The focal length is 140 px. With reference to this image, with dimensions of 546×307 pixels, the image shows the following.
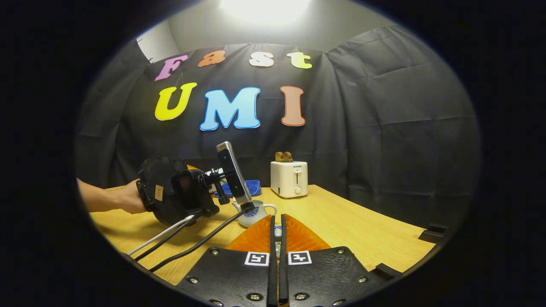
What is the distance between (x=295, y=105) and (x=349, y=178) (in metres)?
0.605

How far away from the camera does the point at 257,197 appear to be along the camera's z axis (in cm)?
57.0

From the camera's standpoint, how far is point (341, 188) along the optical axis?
707 millimetres

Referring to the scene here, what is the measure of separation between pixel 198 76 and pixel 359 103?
1132 mm

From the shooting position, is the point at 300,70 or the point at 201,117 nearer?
the point at 201,117

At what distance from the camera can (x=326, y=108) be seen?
0.813 meters

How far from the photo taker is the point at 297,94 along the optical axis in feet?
2.705

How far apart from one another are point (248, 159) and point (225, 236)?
1.842ft

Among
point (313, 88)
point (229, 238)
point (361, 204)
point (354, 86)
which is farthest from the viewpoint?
point (313, 88)

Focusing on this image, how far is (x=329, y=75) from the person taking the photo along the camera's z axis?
0.816 meters

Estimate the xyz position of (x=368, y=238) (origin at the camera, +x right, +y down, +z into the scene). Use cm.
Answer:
(19.4, 18.9, 17.8)

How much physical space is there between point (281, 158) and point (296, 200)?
0.772 ft

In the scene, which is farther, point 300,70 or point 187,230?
point 300,70

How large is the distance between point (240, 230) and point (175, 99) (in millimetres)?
982

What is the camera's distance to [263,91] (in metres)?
0.793

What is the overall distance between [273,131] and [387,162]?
655 millimetres

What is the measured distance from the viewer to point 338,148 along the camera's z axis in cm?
74.8

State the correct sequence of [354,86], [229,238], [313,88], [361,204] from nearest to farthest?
[229,238]
[361,204]
[354,86]
[313,88]

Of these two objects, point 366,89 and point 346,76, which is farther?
point 346,76

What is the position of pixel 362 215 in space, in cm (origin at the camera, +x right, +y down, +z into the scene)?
(24.8, 18.6, 28.5)

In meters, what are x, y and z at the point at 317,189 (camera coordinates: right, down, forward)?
(0.226, 0.188, 0.658)

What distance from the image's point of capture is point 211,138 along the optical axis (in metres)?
0.732

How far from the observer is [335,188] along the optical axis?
74.1 cm
